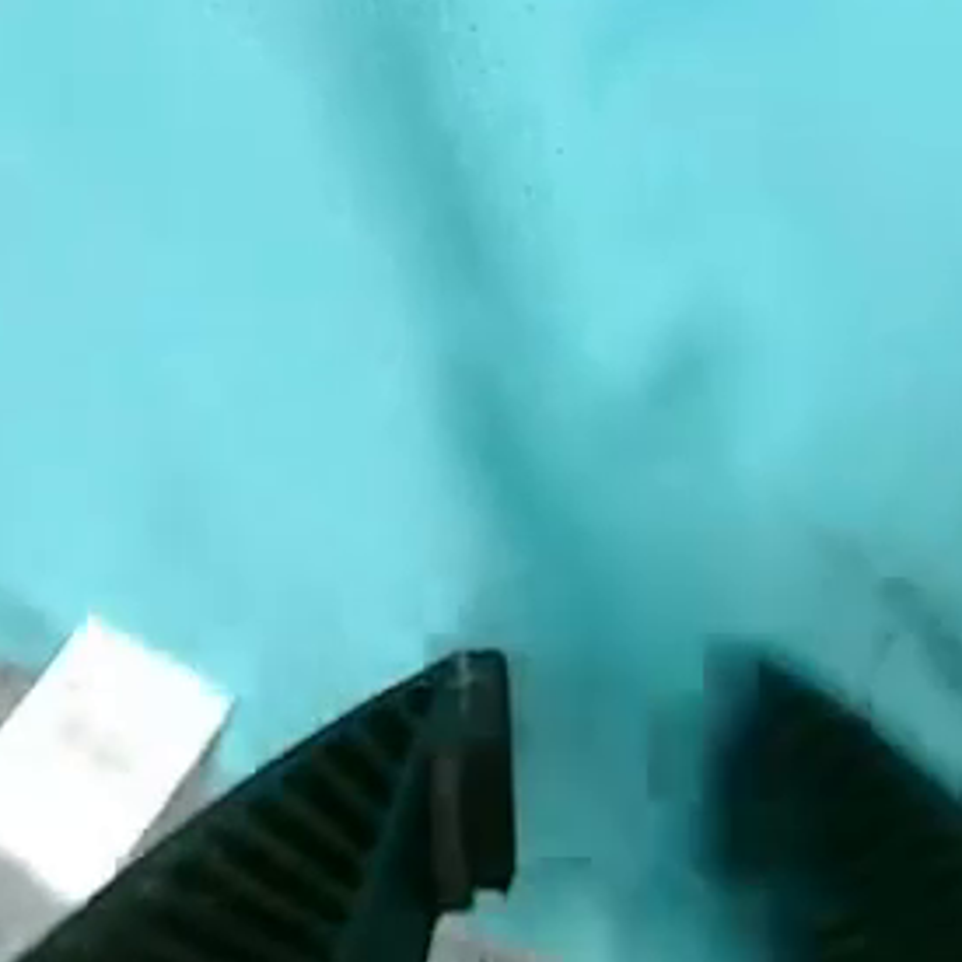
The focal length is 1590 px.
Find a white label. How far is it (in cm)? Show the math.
Position in the image: (92, 746)
Edges: (16, 707), (159, 815)
Span in the image = √((159 - 16)² + (815 - 707)²) = 179 px
True span ≈ 1.7 cm
Distance = focal length × true span / span in the image = 1590 × 1.7 / 179 = 15.1 cm
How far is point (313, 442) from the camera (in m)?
0.127
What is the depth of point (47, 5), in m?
0.120
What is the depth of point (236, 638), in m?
0.133
